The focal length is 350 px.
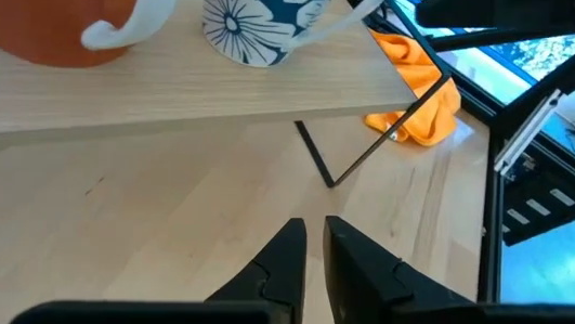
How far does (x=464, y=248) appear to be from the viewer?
1.434ft

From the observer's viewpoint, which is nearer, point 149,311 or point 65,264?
point 149,311

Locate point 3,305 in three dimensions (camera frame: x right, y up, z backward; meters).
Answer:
(-0.191, -0.096, -0.223)

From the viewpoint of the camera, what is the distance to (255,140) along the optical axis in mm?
399

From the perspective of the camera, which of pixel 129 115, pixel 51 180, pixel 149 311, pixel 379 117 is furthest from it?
pixel 379 117

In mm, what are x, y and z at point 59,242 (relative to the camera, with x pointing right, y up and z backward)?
(-175, -61, -257)

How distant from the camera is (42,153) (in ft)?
0.953

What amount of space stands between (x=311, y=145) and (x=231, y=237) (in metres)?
0.162

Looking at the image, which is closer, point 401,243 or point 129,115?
point 129,115

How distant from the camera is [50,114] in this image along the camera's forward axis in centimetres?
15.9

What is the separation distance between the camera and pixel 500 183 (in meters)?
0.550

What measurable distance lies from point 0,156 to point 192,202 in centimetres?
15.8

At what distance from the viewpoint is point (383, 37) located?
56.3 centimetres

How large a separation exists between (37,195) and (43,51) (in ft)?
0.510

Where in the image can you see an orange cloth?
(418, 112)

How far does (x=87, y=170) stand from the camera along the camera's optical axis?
29.8 centimetres

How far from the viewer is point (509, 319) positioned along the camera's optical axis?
0.034m

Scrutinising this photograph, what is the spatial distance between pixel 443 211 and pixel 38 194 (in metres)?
0.447
